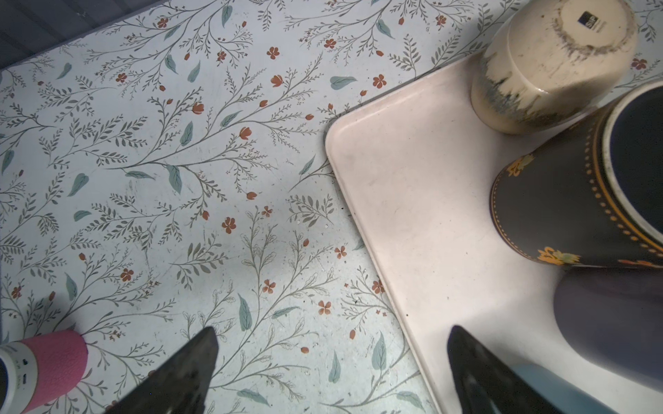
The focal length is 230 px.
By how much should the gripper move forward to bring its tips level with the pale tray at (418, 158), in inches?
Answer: ~7.3 inches.
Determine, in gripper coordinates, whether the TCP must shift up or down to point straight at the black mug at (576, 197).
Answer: Up.
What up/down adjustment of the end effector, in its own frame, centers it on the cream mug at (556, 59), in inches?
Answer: Up 4.0 inches.
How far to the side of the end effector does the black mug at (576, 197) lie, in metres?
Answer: Right 0.147 metres.
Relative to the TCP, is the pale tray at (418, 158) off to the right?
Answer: Yep.
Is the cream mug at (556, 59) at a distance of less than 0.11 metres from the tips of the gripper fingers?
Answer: Nope.
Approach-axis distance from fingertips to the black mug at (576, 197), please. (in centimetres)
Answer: ~6.4 centimetres.
